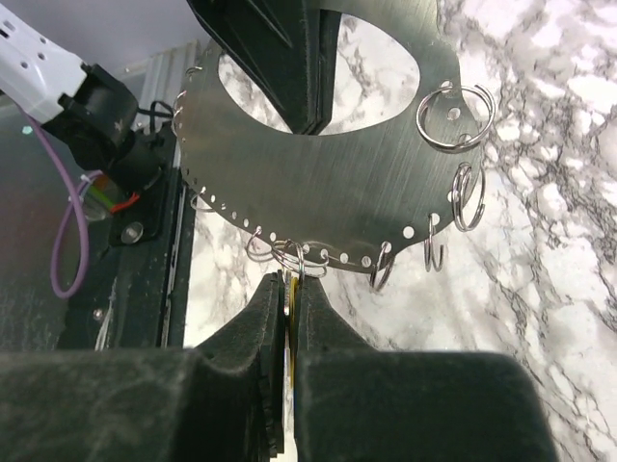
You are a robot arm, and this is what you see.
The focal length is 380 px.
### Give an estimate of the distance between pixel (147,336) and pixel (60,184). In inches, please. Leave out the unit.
12.5

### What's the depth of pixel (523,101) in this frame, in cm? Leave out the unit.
40.5

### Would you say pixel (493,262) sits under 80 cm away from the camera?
Yes.

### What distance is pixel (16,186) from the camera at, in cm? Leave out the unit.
58.5

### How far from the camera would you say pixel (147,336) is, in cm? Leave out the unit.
39.1

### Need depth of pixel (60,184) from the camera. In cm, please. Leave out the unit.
55.6

